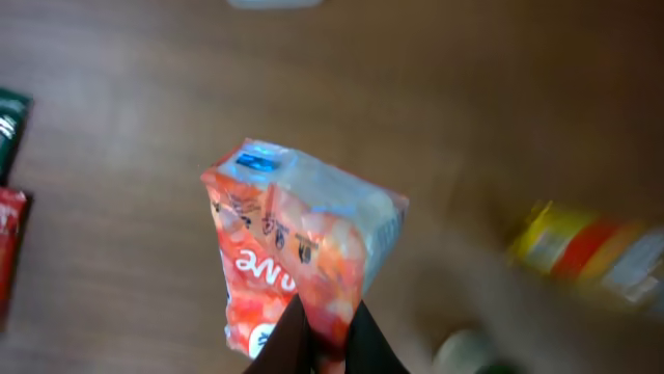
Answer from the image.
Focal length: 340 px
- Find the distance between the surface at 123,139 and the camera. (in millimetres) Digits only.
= 308
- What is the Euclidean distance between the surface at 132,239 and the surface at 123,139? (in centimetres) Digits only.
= 9.3
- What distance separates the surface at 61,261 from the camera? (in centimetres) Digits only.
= 31.3
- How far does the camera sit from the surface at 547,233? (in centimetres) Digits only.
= 28.5
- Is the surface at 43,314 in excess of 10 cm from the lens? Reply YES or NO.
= YES
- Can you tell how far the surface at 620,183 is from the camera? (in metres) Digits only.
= 0.323
